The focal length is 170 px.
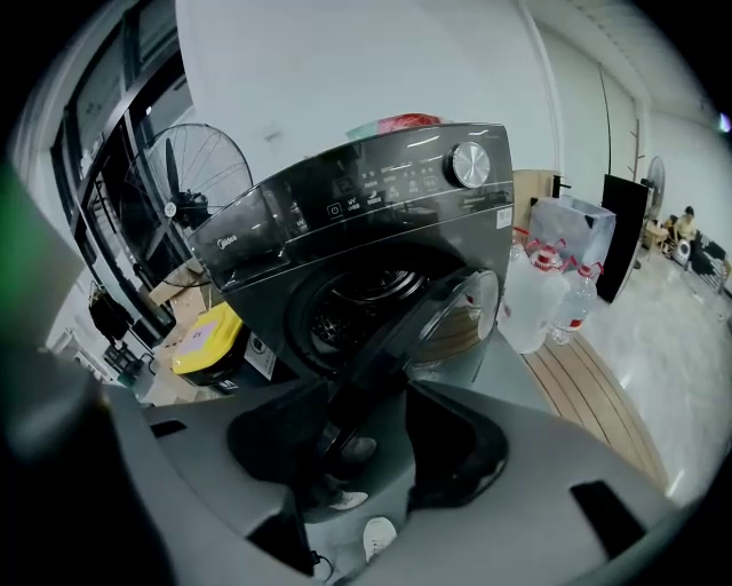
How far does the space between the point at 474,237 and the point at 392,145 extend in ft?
0.609

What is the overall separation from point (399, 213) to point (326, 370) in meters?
0.423

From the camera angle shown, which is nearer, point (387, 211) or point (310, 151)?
point (387, 211)

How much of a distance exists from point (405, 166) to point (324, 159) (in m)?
0.101

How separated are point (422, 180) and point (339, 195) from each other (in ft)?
0.362

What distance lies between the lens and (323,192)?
19.7 centimetres

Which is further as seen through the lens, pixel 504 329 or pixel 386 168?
pixel 504 329

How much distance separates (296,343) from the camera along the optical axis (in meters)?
0.380

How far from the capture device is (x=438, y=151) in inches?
6.88

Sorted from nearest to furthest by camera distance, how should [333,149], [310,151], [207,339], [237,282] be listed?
1. [333,149]
2. [237,282]
3. [207,339]
4. [310,151]

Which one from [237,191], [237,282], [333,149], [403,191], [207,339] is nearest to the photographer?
[333,149]

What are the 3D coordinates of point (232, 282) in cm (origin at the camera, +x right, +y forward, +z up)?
(-25.1, 27.7, 2.5)

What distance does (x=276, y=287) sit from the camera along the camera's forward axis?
28.1cm

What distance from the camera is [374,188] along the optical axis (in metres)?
0.198

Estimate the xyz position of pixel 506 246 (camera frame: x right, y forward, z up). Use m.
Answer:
(0.261, 0.265, 0.092)

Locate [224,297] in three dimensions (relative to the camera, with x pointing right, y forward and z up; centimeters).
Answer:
(-29.1, 29.7, -0.3)

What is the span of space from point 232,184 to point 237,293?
63.0cm

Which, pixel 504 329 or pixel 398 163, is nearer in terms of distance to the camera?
pixel 398 163

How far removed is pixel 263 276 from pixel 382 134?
0.273 meters

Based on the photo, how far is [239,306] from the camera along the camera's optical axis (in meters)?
0.310

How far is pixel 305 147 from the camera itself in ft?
2.220

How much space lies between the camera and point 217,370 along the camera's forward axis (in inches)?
19.34

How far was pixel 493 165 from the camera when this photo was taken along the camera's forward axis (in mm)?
181
